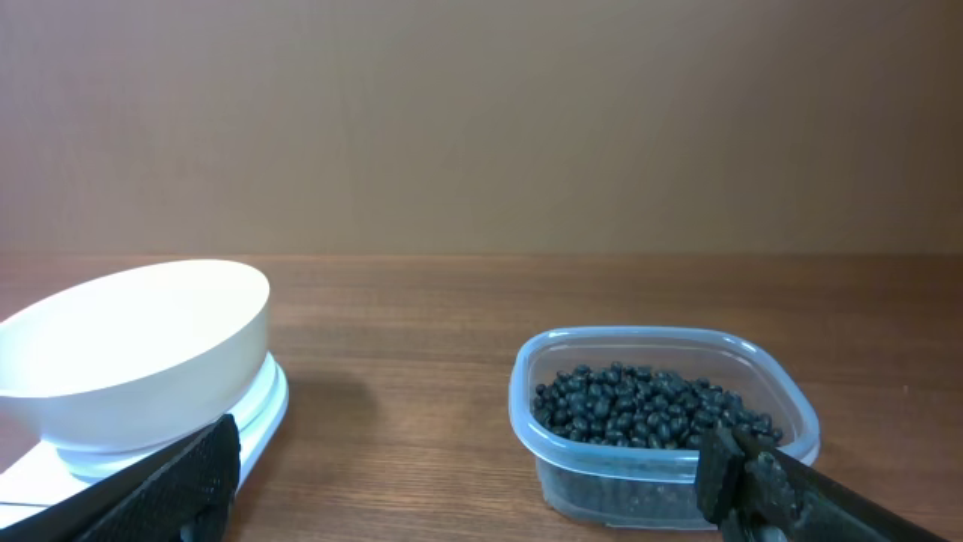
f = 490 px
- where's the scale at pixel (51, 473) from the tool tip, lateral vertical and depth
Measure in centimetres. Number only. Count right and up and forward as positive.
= (-26.6, -17.0, 14.9)
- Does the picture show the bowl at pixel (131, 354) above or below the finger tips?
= above
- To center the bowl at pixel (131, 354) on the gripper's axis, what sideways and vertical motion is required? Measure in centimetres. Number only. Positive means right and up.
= (-26.9, -14.4)
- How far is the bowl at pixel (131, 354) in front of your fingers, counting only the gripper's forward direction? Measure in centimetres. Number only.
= 24.1
